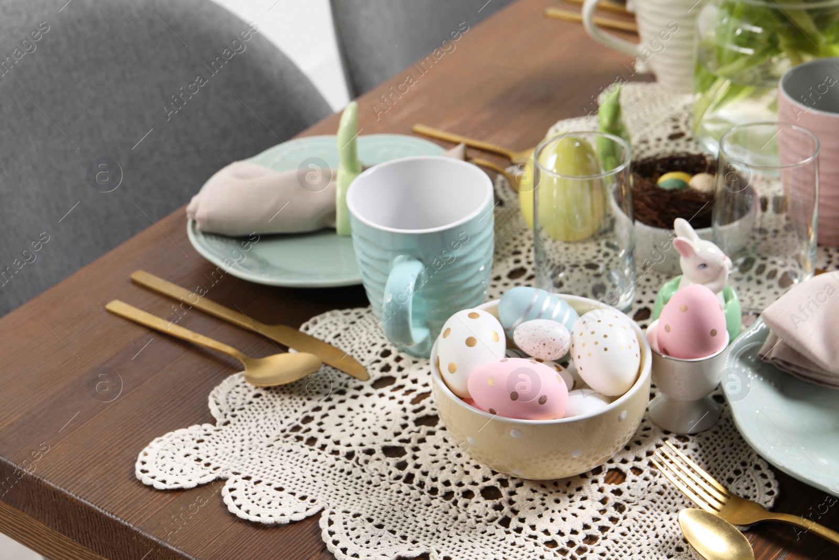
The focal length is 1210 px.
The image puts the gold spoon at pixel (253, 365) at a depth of 88cm.
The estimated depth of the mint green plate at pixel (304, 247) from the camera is 99cm.
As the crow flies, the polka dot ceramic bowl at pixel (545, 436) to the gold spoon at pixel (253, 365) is 25cm.
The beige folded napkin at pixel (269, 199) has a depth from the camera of 99cm.
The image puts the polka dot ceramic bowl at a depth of 73cm.
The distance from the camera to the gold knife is 92cm.
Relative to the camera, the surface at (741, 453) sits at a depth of 79cm.
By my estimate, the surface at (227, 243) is 99cm from the camera.
